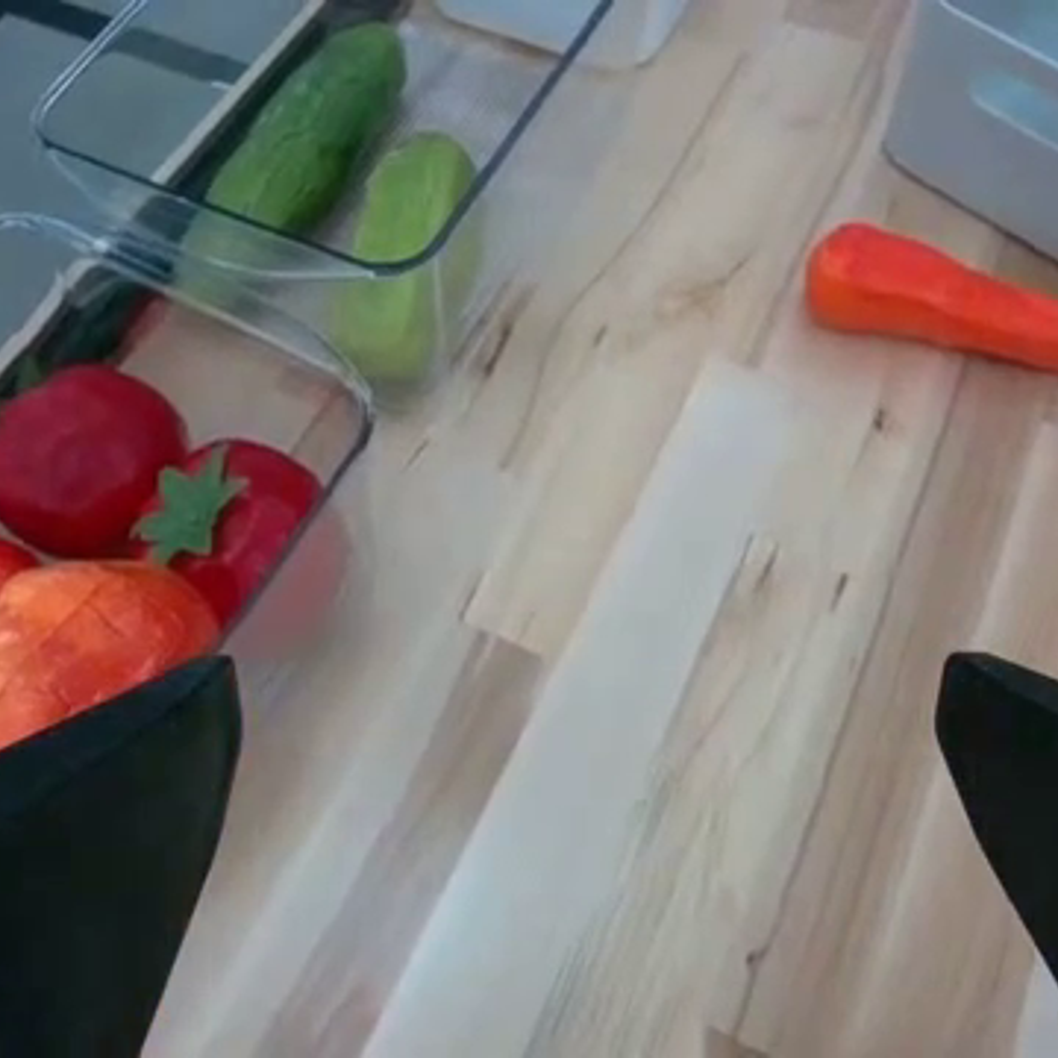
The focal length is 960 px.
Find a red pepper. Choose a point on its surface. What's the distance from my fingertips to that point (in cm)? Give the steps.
Where the fingertips would meet: at (591, 705), depth ≈ 11.0 cm
Red pepper: at (86, 439), depth ≈ 31.3 cm
Forward = object depth − fingertip depth = 31.3 − 11.0 = 20.3 cm
Right of the fingertips ≈ -14.8 cm
Down from the fingertips ≈ -5.2 cm
Total distance = √(forward² + right² + down²) = √(20.3² + (-14.8)² + (-5.2)²) = 25.7 cm
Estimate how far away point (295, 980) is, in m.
0.30
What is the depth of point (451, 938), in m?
0.30
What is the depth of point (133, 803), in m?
0.08
